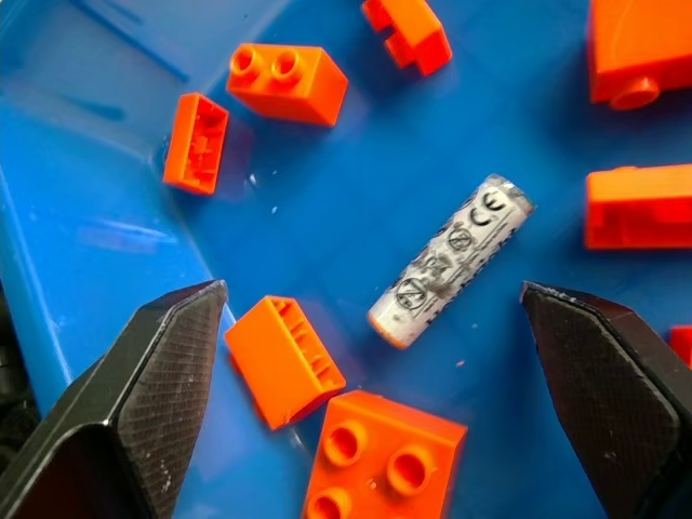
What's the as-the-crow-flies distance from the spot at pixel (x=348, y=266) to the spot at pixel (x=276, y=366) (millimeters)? Around 37 mm
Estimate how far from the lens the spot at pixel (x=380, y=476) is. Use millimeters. Around 97 mm
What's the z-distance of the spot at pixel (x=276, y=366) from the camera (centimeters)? Around 11.4 cm
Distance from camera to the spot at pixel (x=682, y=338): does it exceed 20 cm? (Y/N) N
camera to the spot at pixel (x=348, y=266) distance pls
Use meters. Around 0.131 m
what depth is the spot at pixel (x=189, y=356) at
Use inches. Around 3.1 in
